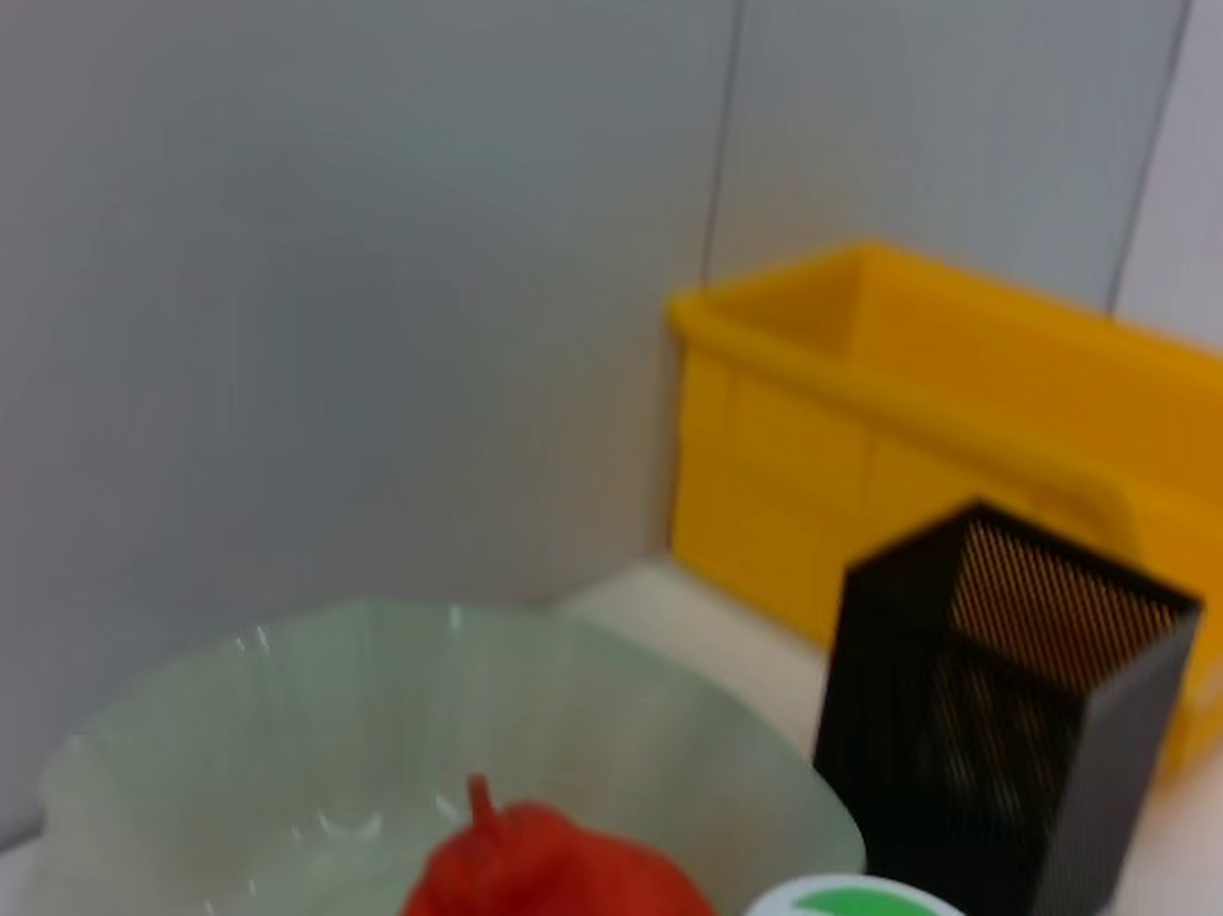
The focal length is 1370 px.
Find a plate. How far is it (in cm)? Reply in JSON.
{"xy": [236, 713], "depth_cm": 41.9}
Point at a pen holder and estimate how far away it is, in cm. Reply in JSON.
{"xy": [995, 736], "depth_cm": 36.0}
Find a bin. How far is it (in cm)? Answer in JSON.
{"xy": [916, 396], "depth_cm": 48.1}
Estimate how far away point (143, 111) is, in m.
0.375
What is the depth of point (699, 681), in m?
0.427
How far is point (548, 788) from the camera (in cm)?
43.2
